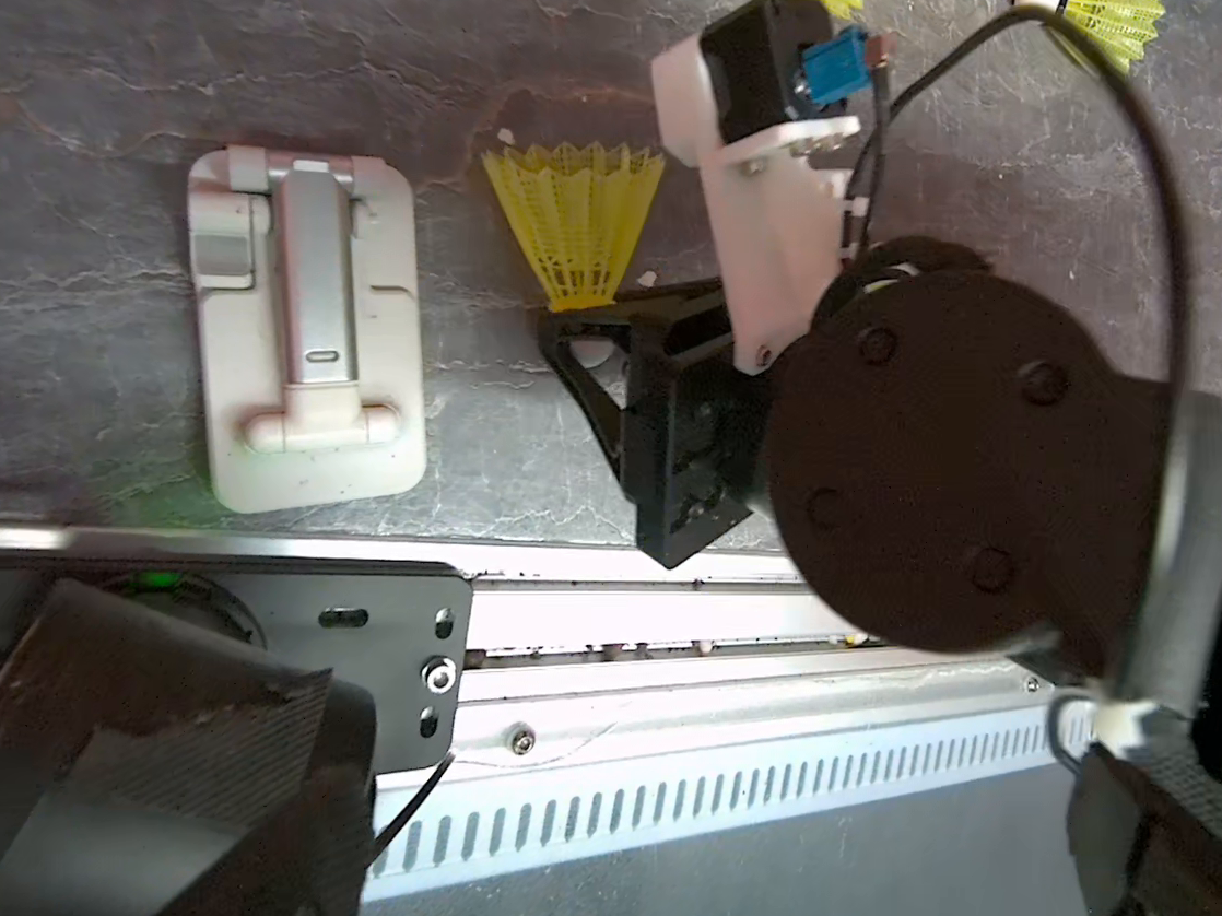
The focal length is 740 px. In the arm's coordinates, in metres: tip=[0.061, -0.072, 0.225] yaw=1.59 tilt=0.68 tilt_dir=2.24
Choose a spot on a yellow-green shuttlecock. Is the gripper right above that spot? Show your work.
Yellow-green shuttlecock: pixel (574, 196)
Spot straight below the gripper: (411, 494)
Error right in the picture ≈ 0.055 m
Error up in the picture ≈ 0.102 m
Picture right, in the arm's axes = (cos(yaw), sin(yaw)) = (cos(1.59), sin(1.59)) = (-0.019, 1.000)
Picture up, in the arm's axes = (-sin(yaw), cos(yaw)) = (-1.000, -0.019)
Move = error right × picture right + error up × picture up = 0.055 × (-0.019, 1.000) + 0.102 × (-1.000, -0.019) = (-0.103, 0.053) m
New position = tip + move = (0.061, -0.072) + (-0.103, 0.053) = (-0.042, -0.019) m
Distance to move = √((-0.103)² + 0.053²) = 0.116 m
Lined up (within 0.02 m)? 0.116 ≥ 0.02, so no
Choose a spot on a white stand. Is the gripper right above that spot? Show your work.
White stand: pixel (305, 250)
Spot straight below the gripper: (411, 494)
Error right in the picture ≈ -0.031 m
Error up in the picture ≈ 0.080 m
Picture right, in the arm's axes = (cos(yaw), sin(yaw)) = (cos(1.59), sin(1.59)) = (-0.019, 1.000)
Picture up, in the arm's axes = (-sin(yaw), cos(yaw)) = (-1.000, -0.019)
Move = error right × picture right + error up × picture up = -0.031 × (-0.019, 1.000) + 0.080 × (-1.000, -0.019) = (-0.079, -0.033) m
New position = tip + move = (0.061, -0.072) + (-0.079, -0.033) = (-0.018, -0.105) m
Distance to move = √((-0.079)² + (-0.033)²) = 0.086 m
Lined up (within 0.02 m)? 0.086 ≥ 0.02, so no
